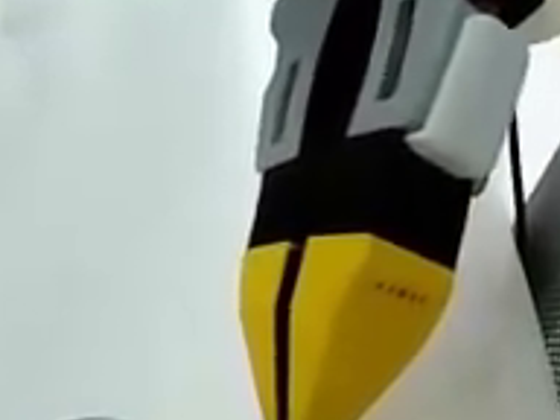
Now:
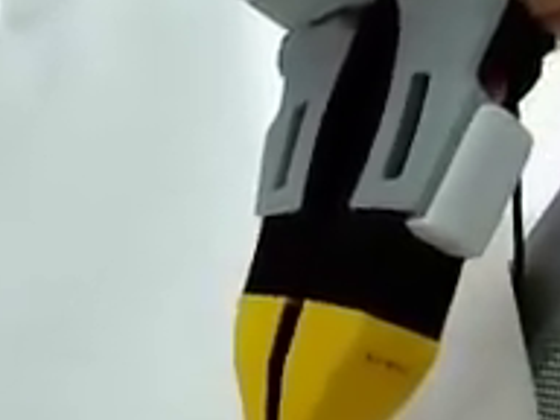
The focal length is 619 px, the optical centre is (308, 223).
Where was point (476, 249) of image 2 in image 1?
[480, 172]
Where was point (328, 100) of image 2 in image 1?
[320, 50]
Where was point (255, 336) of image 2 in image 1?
[259, 287]
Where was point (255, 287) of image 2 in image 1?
[258, 241]
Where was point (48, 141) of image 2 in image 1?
[41, 133]
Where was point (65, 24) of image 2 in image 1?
[56, 28]
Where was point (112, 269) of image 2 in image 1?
[107, 247]
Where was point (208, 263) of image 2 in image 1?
[205, 238]
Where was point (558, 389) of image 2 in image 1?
out of view
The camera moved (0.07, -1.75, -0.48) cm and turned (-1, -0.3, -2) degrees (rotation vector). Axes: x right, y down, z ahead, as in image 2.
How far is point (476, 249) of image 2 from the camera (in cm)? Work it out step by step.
In image 1: (480, 172)
Lens distortion: small
With the camera's turn undone = (480, 172) rotated by (1, 0.3, 2) degrees = (486, 167)
Disparity in y = 167 - 249 = -82 px
Pixels from centre = 167 - 223 = -56 px
Depth = (focal length * move down - pixels from centre * move ahead) / disparity = (619 * (-1.75) - (-56) * (-0.48)) / (-82) = (-1083.25 - 26.88) / (-82) = -1110.13 / (-82) = 13.5 cm
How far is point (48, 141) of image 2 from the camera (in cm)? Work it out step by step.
In image 1: (41, 133)
Lens distortion: too large to triangulate
Estimated depth ~ 38.2 cm
